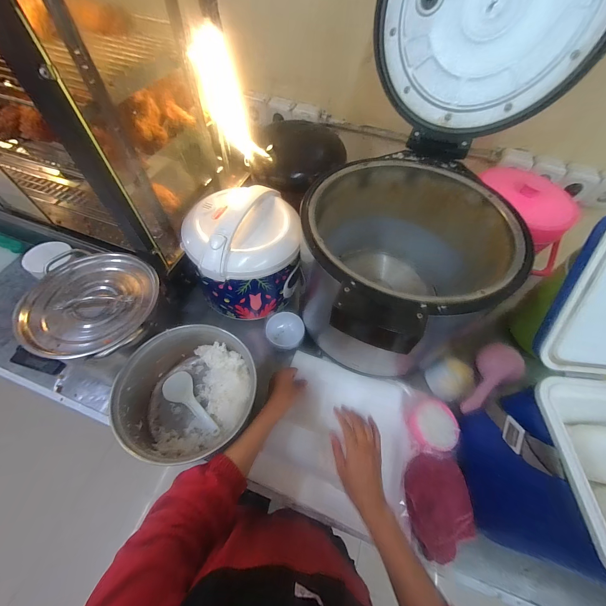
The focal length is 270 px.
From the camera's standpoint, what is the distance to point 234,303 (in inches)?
23.47

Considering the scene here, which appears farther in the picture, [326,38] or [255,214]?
[326,38]

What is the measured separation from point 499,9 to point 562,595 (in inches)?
38.94

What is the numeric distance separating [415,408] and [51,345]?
26.64 inches

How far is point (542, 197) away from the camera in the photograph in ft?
1.871

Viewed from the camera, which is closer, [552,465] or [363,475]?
[552,465]

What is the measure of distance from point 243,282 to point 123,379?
27.1 cm

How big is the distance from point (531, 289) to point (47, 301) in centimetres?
106.5

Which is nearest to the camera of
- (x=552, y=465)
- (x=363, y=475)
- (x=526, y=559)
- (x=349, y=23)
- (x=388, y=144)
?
(x=552, y=465)

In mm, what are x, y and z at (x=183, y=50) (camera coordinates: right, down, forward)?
(-211, -446, 469)

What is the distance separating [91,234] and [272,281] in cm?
48.5

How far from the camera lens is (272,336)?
2.129ft

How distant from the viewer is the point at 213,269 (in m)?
0.505

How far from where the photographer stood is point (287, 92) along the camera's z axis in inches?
31.39

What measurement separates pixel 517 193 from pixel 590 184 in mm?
294

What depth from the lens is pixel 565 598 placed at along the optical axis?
1.477 feet

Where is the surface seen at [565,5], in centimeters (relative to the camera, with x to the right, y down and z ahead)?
(40.7, -46.1, 41.0)

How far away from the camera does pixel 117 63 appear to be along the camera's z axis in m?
0.463

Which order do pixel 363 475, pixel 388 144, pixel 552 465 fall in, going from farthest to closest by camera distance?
pixel 388 144, pixel 363 475, pixel 552 465

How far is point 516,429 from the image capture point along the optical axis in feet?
1.246

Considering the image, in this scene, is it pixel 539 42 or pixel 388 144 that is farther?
pixel 388 144

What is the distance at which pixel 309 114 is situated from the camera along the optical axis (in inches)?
31.04

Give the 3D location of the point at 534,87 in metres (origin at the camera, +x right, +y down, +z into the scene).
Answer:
(0.400, -0.372, 0.458)
